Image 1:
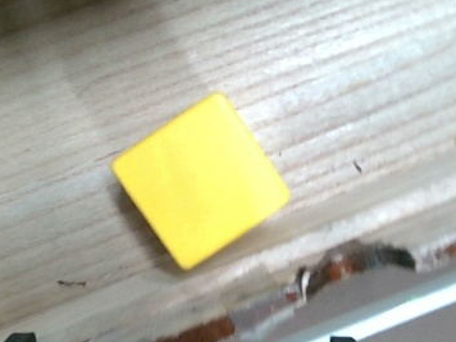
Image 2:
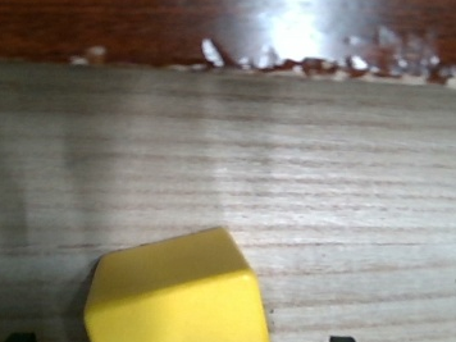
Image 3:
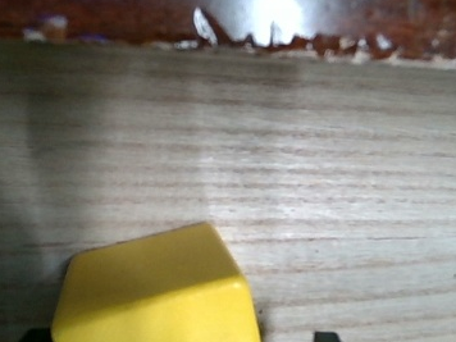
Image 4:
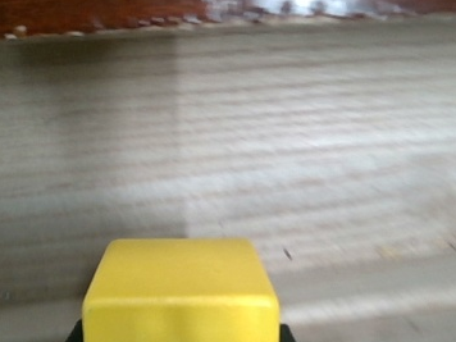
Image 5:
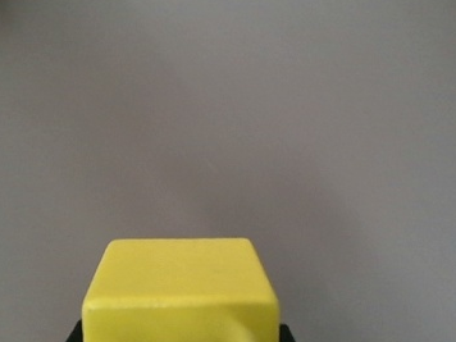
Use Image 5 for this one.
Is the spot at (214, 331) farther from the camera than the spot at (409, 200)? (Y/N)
N
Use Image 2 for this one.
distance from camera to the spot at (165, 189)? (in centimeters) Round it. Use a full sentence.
The distance between the lens and the spot at (165, 189) is 18 centimetres.
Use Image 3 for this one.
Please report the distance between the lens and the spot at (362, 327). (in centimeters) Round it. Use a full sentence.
Measured from the camera, the spot at (362, 327) is 19 centimetres away.
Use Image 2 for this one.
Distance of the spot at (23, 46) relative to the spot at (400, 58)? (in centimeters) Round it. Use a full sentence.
The straight-line distance between the spot at (400, 58) and the spot at (23, 46) is 7 centimetres.
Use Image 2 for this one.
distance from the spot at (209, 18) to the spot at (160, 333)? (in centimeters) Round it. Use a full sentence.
The real-world distance between the spot at (209, 18) and the spot at (160, 333) is approximately 9 centimetres.
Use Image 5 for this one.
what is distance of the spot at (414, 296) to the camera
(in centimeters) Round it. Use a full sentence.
From the lens, the spot at (414, 296) is about 49 centimetres away.
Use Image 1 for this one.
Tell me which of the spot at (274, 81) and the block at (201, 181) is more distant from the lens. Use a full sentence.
Looking at the spot at (274, 81) and the block at (201, 181), the one further back is the spot at (274, 81).
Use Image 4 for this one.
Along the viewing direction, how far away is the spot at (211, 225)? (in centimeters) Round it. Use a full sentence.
Seen from the camera, the spot at (211, 225) lies at a depth of 25 centimetres.
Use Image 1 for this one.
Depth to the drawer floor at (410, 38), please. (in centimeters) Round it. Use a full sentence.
The camera is separated from the drawer floor at (410, 38) by 23 centimetres.
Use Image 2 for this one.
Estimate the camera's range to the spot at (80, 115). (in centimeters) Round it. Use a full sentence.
The camera sees the spot at (80, 115) at a depth of 18 centimetres.
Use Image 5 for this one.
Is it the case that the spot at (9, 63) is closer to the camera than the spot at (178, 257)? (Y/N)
N
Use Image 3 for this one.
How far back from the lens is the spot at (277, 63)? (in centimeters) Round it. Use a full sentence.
The distance from the camera to the spot at (277, 63) is 17 centimetres.
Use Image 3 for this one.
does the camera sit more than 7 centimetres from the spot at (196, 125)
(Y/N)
Y
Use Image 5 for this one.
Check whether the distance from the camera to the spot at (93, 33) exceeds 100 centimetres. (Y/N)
N
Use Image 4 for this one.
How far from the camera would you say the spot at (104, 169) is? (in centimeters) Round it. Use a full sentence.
The camera sees the spot at (104, 169) at a depth of 24 centimetres.
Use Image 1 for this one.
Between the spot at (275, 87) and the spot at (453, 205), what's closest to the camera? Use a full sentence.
Measured from the camera, the closer of the spot at (275, 87) and the spot at (453, 205) is the spot at (453, 205).
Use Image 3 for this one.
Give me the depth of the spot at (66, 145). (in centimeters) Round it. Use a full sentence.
Looking through the camera, the spot at (66, 145) is about 16 centimetres away.
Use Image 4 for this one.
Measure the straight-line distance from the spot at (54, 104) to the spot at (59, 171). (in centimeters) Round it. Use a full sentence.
The spot at (54, 104) and the spot at (59, 171) are 3 centimetres apart.
